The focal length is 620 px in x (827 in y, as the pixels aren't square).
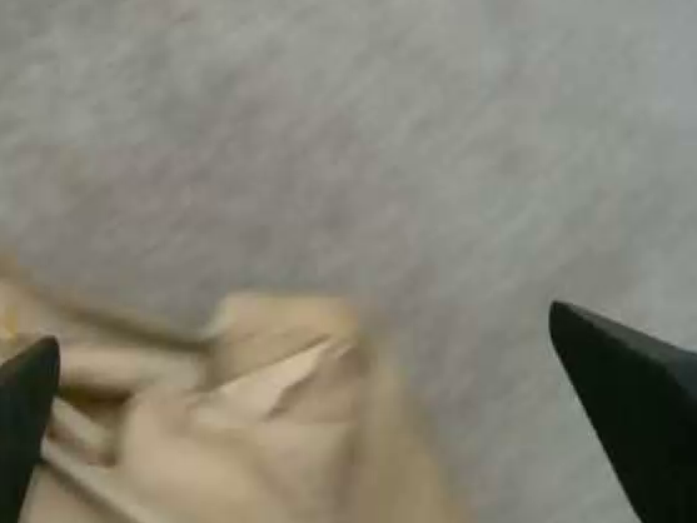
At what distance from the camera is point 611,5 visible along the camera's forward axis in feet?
0.863

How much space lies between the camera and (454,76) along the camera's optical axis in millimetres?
232

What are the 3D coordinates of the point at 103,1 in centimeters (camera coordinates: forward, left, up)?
(18.1, 7.5, 6.0)

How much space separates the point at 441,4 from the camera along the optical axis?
0.229 m

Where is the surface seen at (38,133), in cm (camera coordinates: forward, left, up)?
(16.9, 9.0, 2.8)

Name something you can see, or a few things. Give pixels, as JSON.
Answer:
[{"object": "crumpled tan paper scrap", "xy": [158, 451]}]

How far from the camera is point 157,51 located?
7.22 inches

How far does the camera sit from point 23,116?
16.6cm

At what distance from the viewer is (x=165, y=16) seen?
187 millimetres

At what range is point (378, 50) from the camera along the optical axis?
21.9 centimetres

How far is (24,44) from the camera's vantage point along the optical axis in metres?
0.169
